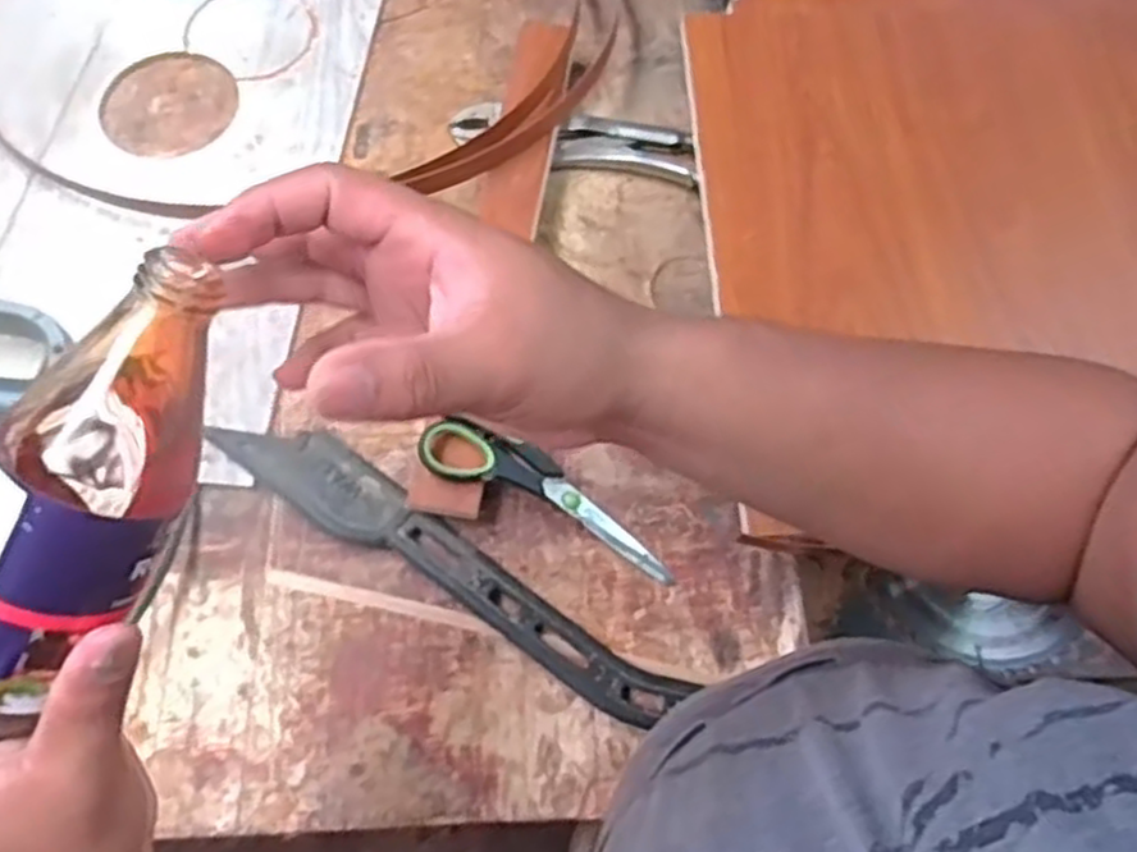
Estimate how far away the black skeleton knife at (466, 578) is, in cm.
61.4
